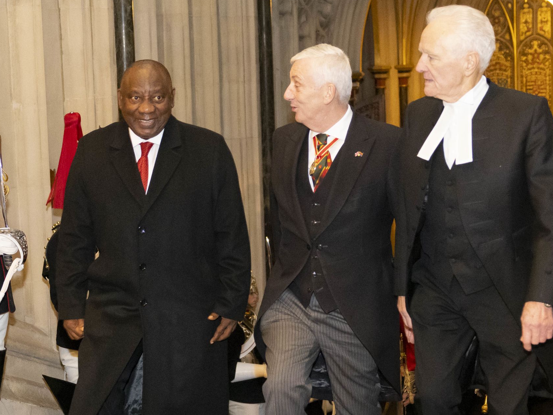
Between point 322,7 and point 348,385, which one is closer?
point 348,385

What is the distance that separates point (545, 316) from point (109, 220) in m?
1.48

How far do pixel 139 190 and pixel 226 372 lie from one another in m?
0.69

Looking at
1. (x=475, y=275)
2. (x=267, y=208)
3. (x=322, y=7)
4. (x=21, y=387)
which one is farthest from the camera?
(x=322, y=7)

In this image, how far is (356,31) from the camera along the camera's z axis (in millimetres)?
15524

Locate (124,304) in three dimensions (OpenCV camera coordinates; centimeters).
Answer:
(-51, 32, 385)

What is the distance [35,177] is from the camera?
6.88 meters

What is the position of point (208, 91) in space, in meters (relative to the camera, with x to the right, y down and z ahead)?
(-0.59, -1.01, 10.18)

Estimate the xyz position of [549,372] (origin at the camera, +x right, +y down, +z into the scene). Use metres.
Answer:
(0.81, 0.49, 3.46)

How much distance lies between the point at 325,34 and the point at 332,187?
11646 mm

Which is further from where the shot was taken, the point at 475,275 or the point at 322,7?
the point at 322,7

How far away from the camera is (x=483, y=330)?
337 cm

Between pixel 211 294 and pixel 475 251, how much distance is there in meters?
0.98

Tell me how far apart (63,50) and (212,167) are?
13.0 feet

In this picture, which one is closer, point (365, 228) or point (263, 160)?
point (365, 228)

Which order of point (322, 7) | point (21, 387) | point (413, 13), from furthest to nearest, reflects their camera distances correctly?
point (413, 13) > point (322, 7) > point (21, 387)

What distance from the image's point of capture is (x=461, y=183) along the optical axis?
339 centimetres

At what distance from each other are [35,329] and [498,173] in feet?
12.1

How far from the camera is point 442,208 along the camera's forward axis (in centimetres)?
343

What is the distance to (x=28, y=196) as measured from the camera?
270 inches

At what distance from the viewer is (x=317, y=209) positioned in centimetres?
368

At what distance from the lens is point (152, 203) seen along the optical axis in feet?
12.7

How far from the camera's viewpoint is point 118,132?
12.9ft
